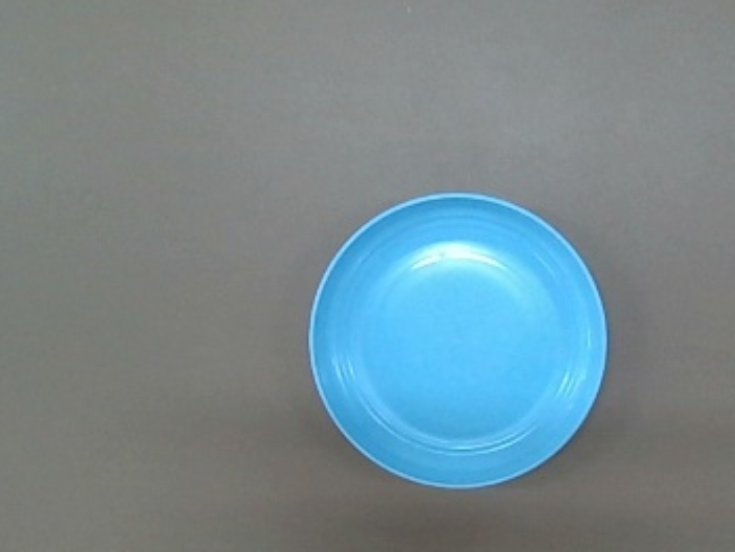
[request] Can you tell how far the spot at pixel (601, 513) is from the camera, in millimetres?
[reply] 549mm
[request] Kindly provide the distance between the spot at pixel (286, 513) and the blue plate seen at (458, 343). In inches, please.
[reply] 6.9in
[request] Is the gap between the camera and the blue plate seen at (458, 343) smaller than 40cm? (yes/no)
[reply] no
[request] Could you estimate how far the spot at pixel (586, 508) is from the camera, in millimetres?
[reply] 551mm
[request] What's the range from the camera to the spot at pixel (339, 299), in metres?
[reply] 0.556m
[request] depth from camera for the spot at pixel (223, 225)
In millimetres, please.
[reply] 584mm
